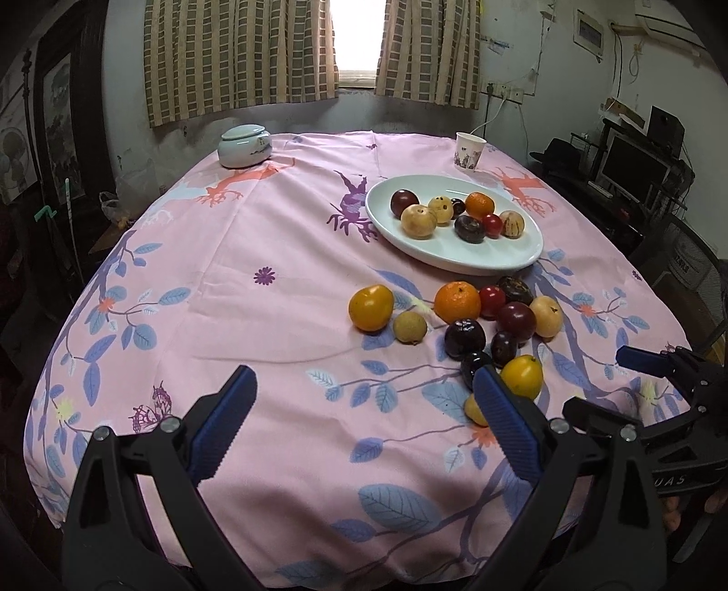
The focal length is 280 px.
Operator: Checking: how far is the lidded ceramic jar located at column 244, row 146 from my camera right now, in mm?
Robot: 530 mm
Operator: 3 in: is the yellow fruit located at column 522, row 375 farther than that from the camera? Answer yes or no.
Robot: yes
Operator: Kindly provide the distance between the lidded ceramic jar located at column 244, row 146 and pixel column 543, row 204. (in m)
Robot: 0.654 m
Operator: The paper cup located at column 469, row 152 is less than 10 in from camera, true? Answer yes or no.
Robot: no
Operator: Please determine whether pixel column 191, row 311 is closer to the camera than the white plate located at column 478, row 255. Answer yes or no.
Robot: yes
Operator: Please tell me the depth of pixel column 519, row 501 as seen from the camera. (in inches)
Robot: 4.6 in
